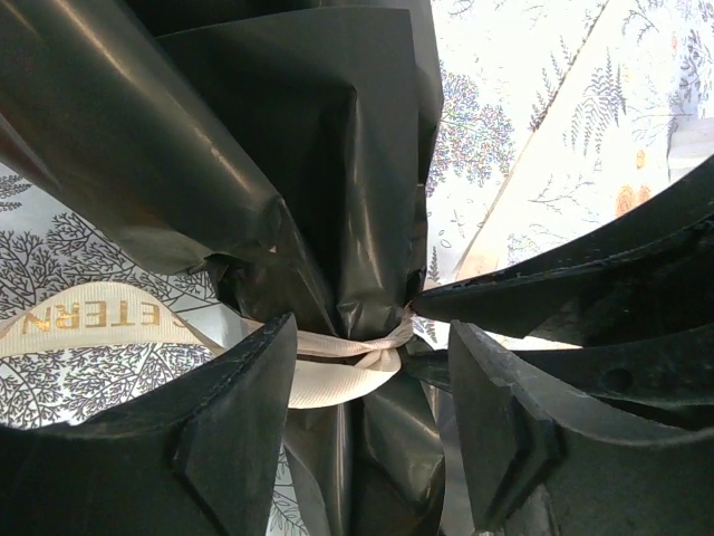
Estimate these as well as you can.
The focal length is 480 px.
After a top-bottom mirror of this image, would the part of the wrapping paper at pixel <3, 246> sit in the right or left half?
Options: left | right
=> left
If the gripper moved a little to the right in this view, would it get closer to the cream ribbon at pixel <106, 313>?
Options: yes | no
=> no
